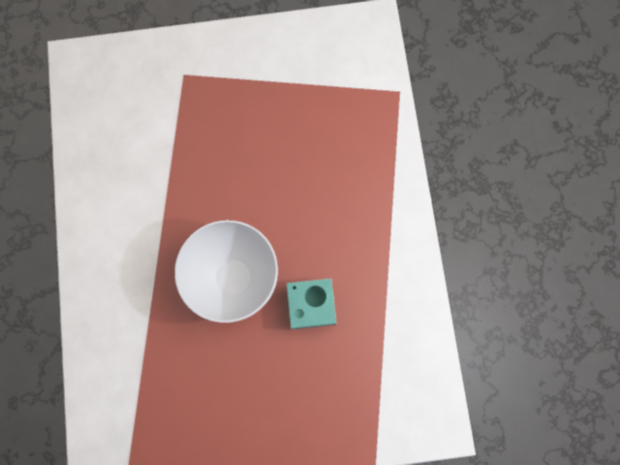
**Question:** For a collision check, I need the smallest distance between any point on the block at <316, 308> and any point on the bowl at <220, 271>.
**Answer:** 0.019 m

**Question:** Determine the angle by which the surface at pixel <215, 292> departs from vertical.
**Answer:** 53 deg

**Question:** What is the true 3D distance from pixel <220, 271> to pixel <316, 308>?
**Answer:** 0.174 m

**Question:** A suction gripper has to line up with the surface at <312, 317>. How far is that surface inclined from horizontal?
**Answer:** 0 deg

